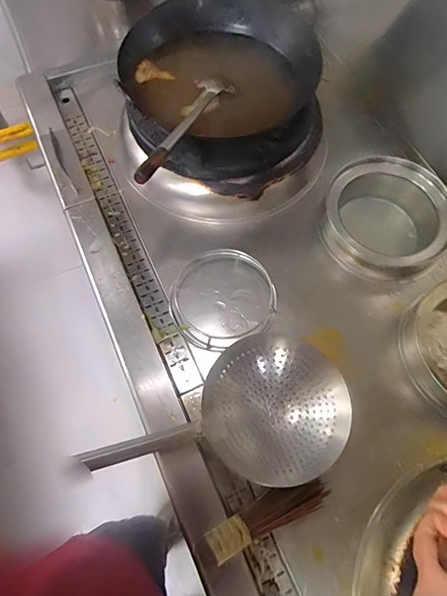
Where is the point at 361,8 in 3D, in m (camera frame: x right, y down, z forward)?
(0.439, -0.922, 1.269)

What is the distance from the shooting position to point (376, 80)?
4.077 feet

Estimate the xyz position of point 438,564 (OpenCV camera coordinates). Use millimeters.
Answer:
(226, 280, 416)

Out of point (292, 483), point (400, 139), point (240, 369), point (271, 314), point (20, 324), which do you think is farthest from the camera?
point (20, 324)

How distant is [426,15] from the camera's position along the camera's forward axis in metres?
1.389

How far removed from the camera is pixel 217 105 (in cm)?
91.1

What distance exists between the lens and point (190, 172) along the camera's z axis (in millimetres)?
912

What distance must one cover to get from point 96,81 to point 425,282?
1.082m

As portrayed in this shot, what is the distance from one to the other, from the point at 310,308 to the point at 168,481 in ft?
1.739

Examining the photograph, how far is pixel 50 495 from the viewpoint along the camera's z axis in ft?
4.627

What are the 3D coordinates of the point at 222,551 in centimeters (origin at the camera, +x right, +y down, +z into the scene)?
(-0.2, 41.8, 64.9)

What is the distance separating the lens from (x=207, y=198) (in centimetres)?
96.7

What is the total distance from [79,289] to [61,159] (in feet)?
3.376

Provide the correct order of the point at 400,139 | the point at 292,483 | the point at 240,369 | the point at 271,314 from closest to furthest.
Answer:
1. the point at 292,483
2. the point at 240,369
3. the point at 271,314
4. the point at 400,139

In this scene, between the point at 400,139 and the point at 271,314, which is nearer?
the point at 271,314

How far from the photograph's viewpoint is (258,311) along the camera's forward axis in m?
0.890

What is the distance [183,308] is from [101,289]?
194 millimetres

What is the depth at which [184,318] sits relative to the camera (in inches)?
35.56

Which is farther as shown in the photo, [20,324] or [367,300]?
[20,324]

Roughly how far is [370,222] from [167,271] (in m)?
0.542

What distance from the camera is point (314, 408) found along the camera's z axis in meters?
0.784

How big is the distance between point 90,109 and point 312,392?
1063 mm
